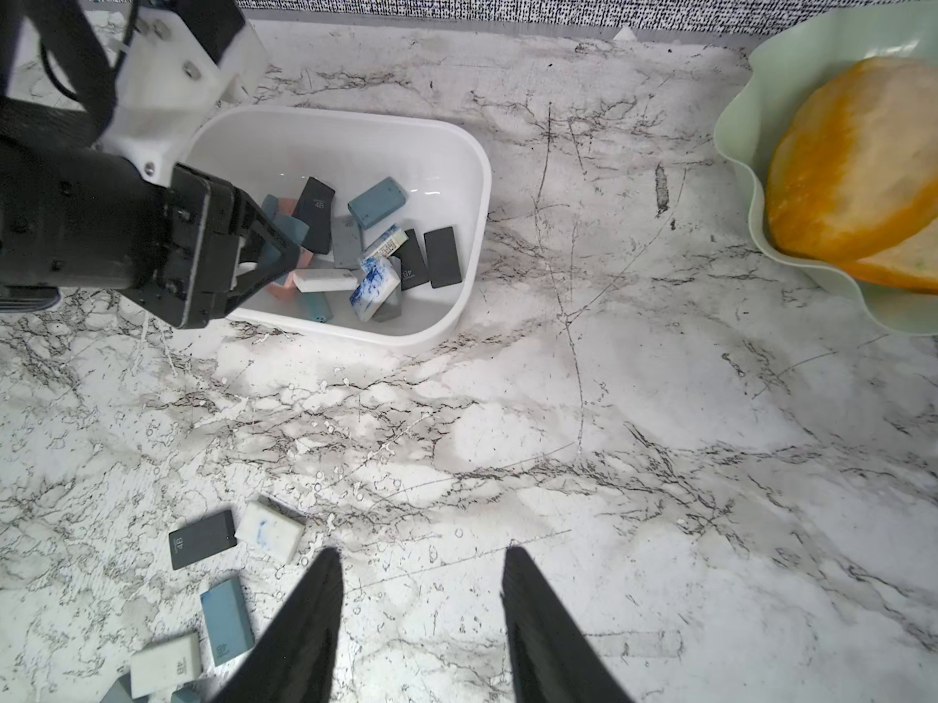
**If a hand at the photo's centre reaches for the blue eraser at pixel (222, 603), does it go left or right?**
left

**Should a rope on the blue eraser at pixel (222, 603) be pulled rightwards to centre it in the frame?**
yes

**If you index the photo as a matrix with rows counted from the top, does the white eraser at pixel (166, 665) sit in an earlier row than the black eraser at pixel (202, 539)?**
no

